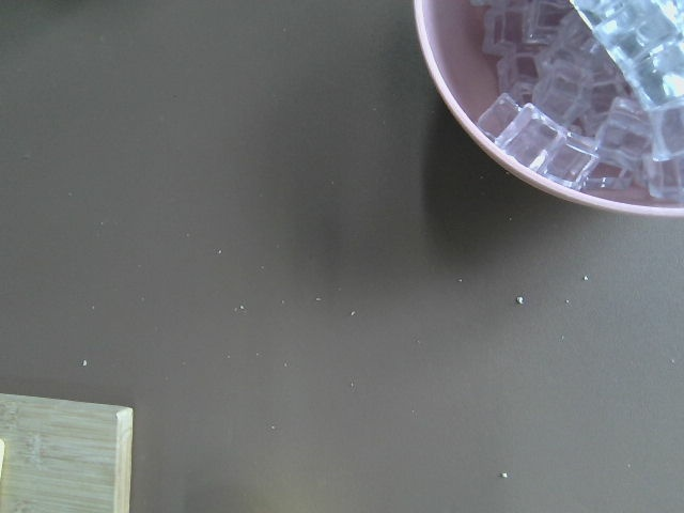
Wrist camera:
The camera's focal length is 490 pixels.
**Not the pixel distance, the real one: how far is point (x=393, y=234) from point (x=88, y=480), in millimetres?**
255 mm

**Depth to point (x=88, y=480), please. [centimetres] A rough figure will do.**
32 cm

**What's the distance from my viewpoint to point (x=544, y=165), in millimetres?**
225 mm

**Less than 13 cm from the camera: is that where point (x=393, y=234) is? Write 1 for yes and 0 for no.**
0

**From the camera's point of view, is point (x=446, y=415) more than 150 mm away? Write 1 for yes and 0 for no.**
1

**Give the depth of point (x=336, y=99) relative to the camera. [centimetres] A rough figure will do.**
32 cm

